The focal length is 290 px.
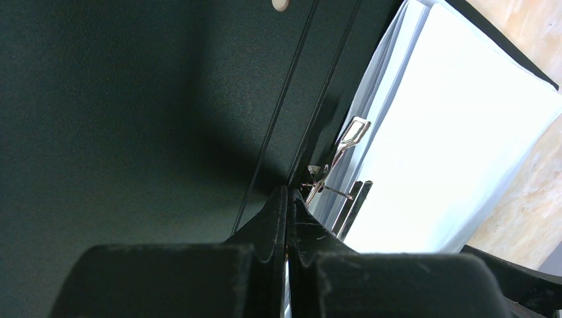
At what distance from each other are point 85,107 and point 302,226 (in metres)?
0.08

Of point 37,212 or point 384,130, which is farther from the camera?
point 384,130

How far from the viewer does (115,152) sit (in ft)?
0.34

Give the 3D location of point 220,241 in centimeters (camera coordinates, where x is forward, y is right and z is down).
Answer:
(15.0, -3.4, 4.3)

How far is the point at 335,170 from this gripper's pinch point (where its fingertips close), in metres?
0.03

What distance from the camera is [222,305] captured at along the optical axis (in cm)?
3.0

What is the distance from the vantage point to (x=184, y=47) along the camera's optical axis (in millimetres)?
99

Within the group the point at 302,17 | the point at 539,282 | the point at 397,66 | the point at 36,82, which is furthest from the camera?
the point at 539,282

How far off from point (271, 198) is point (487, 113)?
0.18m

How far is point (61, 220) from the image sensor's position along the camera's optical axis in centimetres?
10.7

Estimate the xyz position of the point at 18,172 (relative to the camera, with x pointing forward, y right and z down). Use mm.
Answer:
(93, -88, 4)

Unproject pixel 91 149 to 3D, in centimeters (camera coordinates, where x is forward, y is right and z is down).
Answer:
(10.0, -6.9, -0.3)

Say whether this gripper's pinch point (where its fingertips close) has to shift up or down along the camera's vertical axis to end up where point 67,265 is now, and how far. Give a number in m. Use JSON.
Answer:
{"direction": "down", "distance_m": 0.025}

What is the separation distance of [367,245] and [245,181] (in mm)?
124

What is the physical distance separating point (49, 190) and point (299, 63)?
0.11 m

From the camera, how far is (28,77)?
83 millimetres

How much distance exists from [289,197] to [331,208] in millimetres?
55

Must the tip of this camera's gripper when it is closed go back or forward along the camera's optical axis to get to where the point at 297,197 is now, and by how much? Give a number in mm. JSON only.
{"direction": "back", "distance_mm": 20}

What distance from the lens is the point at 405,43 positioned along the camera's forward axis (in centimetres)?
14.3

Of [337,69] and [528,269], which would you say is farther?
[528,269]

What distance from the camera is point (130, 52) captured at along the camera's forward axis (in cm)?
9.2

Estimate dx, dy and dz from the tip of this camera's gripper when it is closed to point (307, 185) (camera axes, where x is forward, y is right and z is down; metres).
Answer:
(0.005, 0.012, -0.005)

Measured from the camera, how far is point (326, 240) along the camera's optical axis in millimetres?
82

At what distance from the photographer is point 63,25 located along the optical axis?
82 mm

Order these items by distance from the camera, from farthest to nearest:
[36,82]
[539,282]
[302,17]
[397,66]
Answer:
1. [539,282]
2. [397,66]
3. [302,17]
4. [36,82]

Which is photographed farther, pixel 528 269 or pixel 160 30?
pixel 528 269

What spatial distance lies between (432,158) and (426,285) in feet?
0.64
